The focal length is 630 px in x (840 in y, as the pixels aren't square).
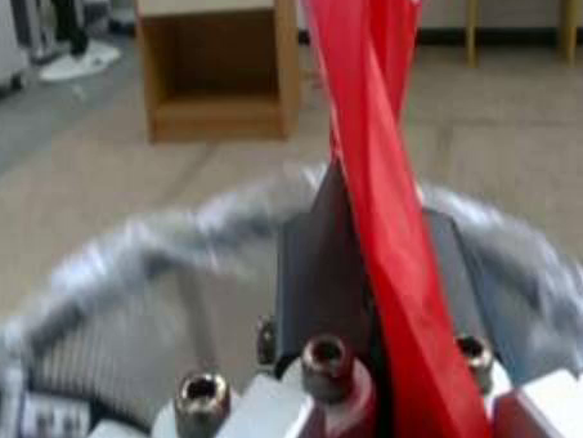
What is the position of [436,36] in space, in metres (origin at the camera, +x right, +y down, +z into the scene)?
(0.545, -0.514, 2.316)

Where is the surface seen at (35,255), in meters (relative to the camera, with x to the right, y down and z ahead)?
(-0.522, 0.055, 1.281)

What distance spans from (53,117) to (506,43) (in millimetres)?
1584

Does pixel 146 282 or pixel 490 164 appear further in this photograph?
pixel 490 164

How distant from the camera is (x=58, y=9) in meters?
2.615

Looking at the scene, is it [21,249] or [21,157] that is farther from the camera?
[21,157]

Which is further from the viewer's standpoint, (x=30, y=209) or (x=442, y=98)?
(x=442, y=98)

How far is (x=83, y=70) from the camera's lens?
239.0 centimetres

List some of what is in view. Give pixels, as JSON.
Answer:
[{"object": "wrapper", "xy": [384, 59]}]

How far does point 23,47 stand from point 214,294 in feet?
7.978

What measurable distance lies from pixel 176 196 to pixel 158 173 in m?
0.151

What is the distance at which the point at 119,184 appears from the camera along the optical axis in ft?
5.022

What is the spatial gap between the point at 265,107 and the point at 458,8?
0.958 meters

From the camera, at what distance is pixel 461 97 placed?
72.82 inches

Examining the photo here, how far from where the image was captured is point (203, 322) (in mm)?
249

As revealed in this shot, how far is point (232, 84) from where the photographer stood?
185.8 cm

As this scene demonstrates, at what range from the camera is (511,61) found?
208.4 centimetres

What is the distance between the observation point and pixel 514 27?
222.1 centimetres
